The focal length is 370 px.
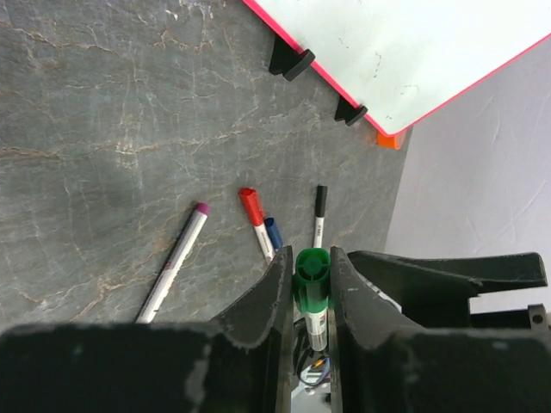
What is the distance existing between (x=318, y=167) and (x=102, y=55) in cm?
28.5

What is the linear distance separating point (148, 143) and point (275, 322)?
197 millimetres

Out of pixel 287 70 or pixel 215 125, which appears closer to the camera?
pixel 215 125

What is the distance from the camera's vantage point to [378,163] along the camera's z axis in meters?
0.633

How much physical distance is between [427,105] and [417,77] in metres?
0.090

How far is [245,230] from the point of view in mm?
358

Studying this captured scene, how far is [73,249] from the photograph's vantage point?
8.87 inches

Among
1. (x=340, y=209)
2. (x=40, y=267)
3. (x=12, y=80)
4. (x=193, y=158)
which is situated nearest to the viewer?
(x=12, y=80)

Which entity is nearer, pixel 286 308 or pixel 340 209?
pixel 286 308

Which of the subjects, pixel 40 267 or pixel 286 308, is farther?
pixel 40 267

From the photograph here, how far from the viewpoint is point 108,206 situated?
236mm

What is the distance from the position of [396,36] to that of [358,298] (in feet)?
1.088

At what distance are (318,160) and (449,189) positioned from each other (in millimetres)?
449

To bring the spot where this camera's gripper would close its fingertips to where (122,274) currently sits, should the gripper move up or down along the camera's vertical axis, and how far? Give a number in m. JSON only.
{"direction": "down", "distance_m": 0.025}

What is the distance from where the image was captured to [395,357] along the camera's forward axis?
0.106ft

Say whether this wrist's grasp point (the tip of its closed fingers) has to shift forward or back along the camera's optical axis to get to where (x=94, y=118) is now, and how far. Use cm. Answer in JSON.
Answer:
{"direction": "forward", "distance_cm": 6.7}

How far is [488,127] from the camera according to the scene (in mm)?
716

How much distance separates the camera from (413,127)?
794mm

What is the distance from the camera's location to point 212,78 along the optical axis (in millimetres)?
278

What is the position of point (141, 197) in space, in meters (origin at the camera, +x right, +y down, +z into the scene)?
(-0.086, -0.006, 0.254)

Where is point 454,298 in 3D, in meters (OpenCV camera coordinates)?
(0.122, 0.063, 0.241)

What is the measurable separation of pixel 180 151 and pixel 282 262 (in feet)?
0.564

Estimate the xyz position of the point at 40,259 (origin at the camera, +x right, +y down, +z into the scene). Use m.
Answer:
(-0.124, 0.028, 0.211)

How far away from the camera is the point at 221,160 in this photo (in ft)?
1.010

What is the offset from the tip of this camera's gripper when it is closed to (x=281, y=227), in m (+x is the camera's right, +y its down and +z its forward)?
(-0.007, 0.004, 0.265)

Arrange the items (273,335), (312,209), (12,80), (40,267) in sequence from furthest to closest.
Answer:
(312,209), (40,267), (12,80), (273,335)

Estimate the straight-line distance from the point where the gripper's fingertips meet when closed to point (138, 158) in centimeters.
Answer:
14.7
